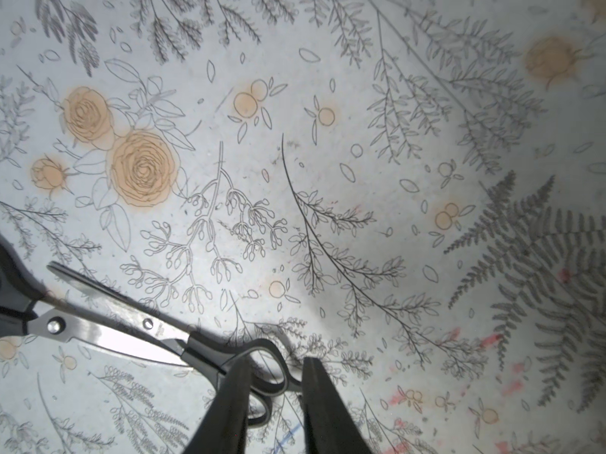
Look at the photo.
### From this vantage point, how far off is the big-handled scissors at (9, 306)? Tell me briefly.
I'd estimate 12.8 cm.

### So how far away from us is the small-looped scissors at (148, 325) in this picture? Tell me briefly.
13.9 cm.

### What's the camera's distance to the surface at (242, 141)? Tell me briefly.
13.3 cm or so.

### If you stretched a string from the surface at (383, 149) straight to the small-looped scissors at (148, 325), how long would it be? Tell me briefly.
Best guess: 15.9 cm.

